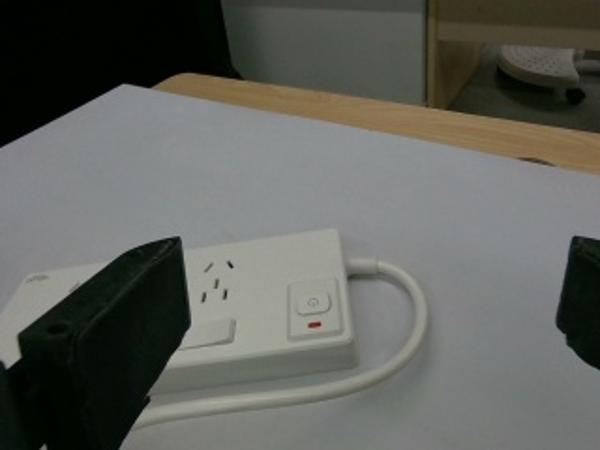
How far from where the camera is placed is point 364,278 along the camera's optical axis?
0.258 metres

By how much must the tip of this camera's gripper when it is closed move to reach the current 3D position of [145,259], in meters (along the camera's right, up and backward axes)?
(-0.049, 0.000, 0.029)

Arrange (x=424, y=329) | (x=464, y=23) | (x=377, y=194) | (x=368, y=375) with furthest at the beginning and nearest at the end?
1. (x=464, y=23)
2. (x=377, y=194)
3. (x=424, y=329)
4. (x=368, y=375)

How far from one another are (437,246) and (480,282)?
0.127 ft

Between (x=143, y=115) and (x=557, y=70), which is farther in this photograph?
(x=557, y=70)

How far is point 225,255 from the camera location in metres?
0.263

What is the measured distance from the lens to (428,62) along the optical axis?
4.420ft

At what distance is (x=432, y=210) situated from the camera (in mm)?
292

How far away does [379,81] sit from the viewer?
4.810 feet

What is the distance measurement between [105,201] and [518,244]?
34.4cm

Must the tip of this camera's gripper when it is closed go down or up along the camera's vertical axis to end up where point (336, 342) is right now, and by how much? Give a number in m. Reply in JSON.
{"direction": "down", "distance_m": 0.052}

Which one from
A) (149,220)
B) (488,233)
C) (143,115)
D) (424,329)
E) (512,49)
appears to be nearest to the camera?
(424,329)

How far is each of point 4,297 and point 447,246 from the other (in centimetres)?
31.6

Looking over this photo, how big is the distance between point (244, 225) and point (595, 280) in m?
0.265

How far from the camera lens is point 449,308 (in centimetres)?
23.0

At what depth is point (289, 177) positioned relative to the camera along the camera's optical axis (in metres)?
0.358

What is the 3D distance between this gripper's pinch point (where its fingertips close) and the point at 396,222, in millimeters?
187

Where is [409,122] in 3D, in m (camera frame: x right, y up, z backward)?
(0.118, 0.109, -0.427)

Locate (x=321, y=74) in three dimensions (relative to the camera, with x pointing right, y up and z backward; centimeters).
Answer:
(8.6, 58.1, -156.6)

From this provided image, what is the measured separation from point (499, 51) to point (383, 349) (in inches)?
77.58

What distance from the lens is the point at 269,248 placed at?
0.855 ft

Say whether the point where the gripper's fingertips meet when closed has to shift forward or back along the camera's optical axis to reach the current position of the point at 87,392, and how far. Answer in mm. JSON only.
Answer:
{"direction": "back", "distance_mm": 48}

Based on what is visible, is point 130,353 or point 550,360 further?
point 550,360

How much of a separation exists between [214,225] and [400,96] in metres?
1.307

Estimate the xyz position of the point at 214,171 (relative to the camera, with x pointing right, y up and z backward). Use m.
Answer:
(-0.078, 0.050, -0.388)

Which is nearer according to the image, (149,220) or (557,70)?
(149,220)

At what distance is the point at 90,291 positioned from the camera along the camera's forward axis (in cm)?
7.3
